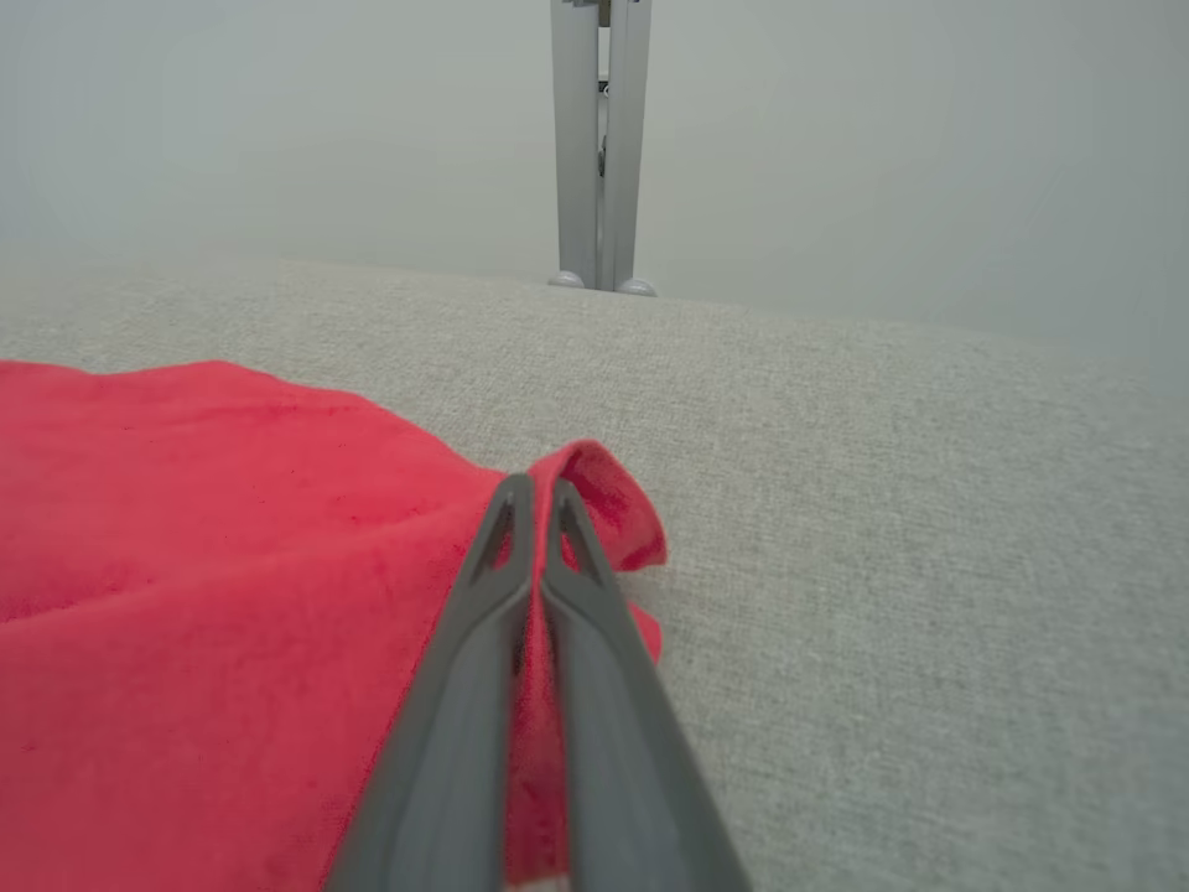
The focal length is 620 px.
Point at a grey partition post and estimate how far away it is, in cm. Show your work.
Location: (600, 162)
Opposite edges: (556, 147), (640, 147)
Size in the image = 640 - 556 = 84 px
True size ≈ 7.3 cm
Depth = focal length × true size / size in the image = 620 × 7.3 / 84 = 53.9 cm
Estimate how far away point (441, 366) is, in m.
0.251
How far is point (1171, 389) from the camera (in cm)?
22.2
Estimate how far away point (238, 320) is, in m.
0.295
